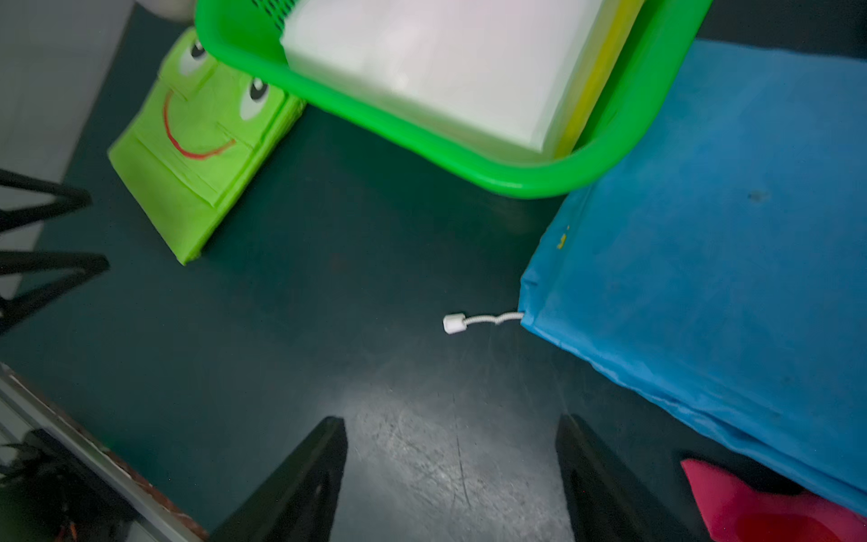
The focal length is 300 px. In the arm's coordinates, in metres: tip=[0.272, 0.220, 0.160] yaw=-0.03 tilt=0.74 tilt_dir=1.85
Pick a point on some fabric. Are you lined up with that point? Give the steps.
Fabric: pixel (693, 279)
Going straight down, the gripper lands at: (491, 383)
Offset right in the image ≈ 0.132 m
Offset up in the image ≈ 0.067 m
Image right, in the arm's axes = (cos(yaw), sin(yaw)) = (cos(-0.03), sin(-0.03)) = (1.000, -0.030)
Image up, in the arm's axes = (-sin(yaw), cos(yaw)) = (0.030, 1.000)
Move = offset right * image right + offset up * image up = 0.132 * (1.000, -0.030) + 0.067 * (0.030, 1.000) = (0.134, 0.063) m
New position = tip + move = (0.272, 0.220) + (0.134, 0.063) = (0.406, 0.283) m
Distance to move = sqrt(0.134^2 + 0.063^2) = 0.148 m
Lined up (within 0.02 m)? 0.148 >= 0.02, so no
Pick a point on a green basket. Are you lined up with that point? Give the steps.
Green basket: pixel (239, 27)
Going straight down, the gripper lands at: (491, 383)
Offset right in the image ≈ -0.198 m
Offset up in the image ≈ 0.274 m
Image right, in the arm's axes = (cos(yaw), sin(yaw)) = (cos(-0.03), sin(-0.03)) = (1.000, -0.030)
Image up, in the arm's axes = (-sin(yaw), cos(yaw)) = (0.030, 1.000)
Move = offset right * image right + offset up * image up = -0.198 * (1.000, -0.030) + 0.274 * (0.030, 1.000) = (-0.190, 0.280) m
New position = tip + move = (0.272, 0.220) + (-0.190, 0.280) = (0.082, 0.500) m
Distance to move = sqrt((-0.190)^2 + 0.280^2) = 0.338 m
Lined up (within 0.02 m)? 0.338 >= 0.02, so no
